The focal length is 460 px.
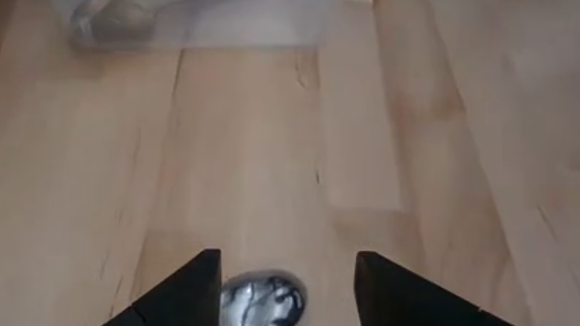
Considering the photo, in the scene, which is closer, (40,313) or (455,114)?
(40,313)

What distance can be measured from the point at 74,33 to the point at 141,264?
16.4 centimetres

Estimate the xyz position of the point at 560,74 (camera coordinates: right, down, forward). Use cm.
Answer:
(18.2, -5.9, 32.9)

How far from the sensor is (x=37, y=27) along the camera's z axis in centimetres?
29.9

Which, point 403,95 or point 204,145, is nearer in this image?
point 204,145

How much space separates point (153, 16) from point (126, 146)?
0.09 m

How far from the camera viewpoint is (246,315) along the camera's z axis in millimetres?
191

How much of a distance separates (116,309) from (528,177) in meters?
0.23

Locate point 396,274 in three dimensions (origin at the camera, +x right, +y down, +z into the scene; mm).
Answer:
(21, 22, 91)

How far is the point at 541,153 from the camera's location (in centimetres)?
28.1

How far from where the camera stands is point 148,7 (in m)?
0.28

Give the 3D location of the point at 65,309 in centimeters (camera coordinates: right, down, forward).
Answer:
(-9.8, 6.4, 18.9)

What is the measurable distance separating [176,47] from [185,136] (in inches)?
3.01

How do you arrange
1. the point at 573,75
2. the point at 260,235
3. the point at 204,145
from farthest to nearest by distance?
the point at 573,75
the point at 204,145
the point at 260,235

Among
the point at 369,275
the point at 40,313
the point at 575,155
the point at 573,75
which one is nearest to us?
the point at 369,275

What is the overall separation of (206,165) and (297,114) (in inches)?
2.56

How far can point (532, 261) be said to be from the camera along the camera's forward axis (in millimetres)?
234

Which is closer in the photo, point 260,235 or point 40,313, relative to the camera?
point 40,313

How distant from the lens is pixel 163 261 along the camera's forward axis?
209mm

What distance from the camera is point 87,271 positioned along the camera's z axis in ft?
0.66

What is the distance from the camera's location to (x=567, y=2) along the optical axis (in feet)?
1.27

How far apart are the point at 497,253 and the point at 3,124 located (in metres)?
0.27

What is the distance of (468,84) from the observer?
312 mm
